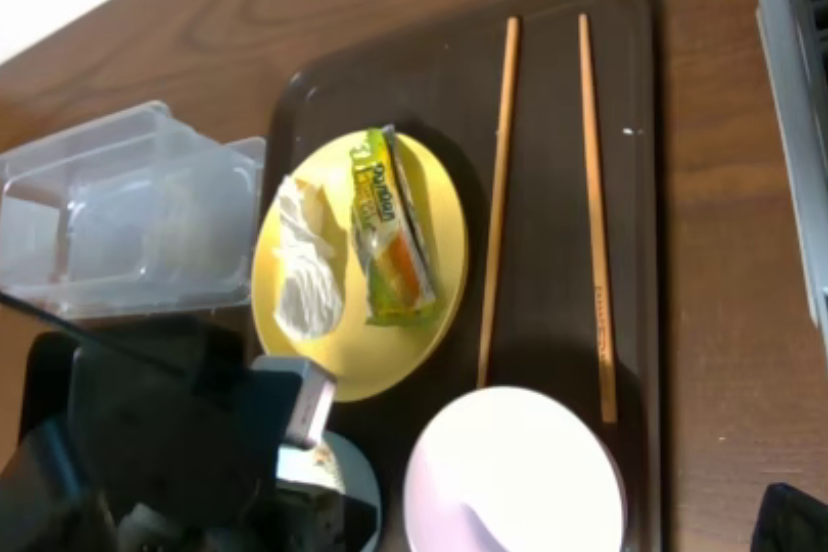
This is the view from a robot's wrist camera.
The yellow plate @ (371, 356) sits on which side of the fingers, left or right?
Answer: Left.
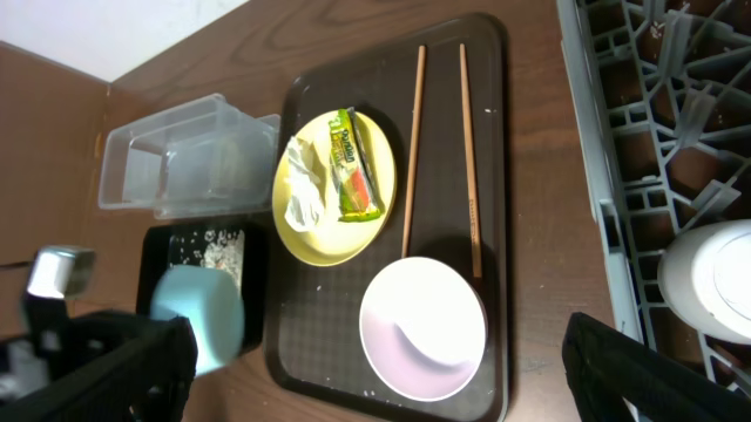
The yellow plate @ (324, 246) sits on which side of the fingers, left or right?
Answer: Left.
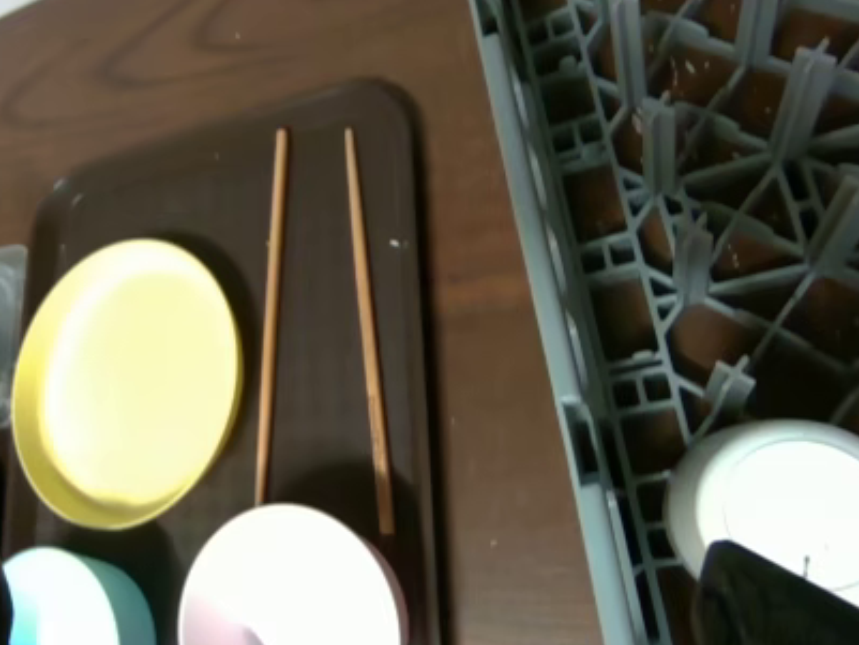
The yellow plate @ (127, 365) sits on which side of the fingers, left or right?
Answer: Left.
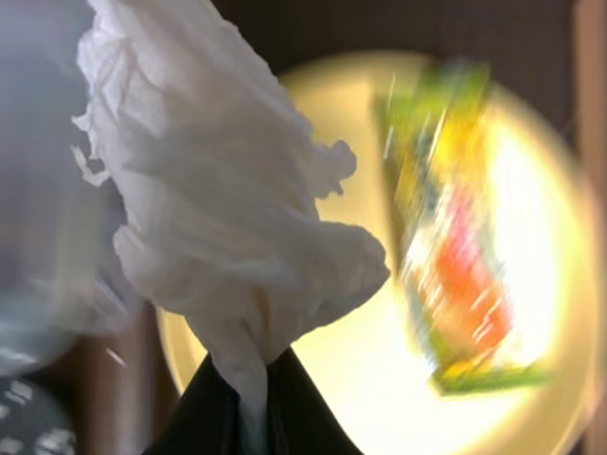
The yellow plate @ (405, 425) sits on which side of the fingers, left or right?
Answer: Right.
